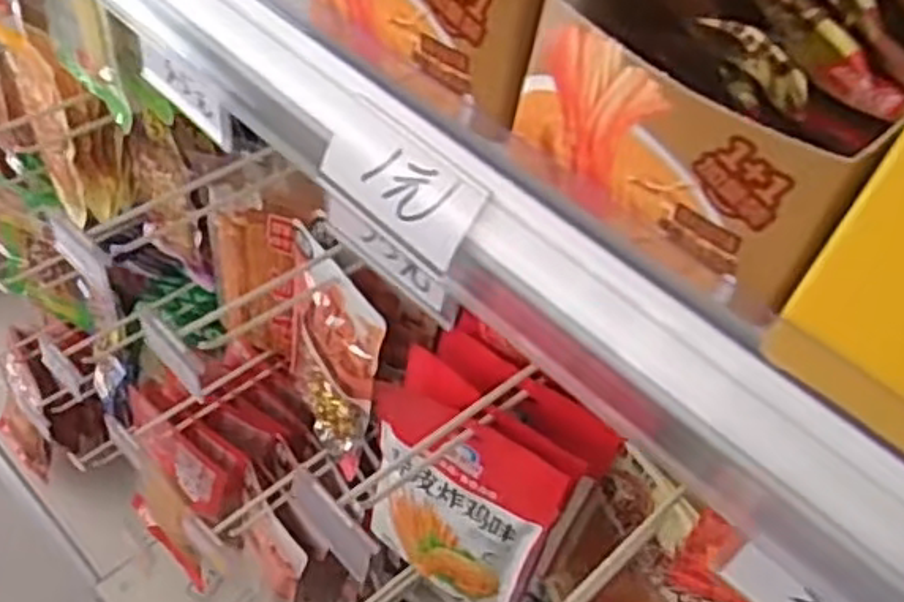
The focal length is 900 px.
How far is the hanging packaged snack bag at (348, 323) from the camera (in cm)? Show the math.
Opposite edges: (299, 225), (351, 449)
True size ≈ 22.4 cm
Apparent size = √((351 − 299)² + (449 − 225)²) = 230 px
Distance from the camera = focal length × true size ÷ apparent size = 900 × 22.4 ÷ 230 = 87.7 cm
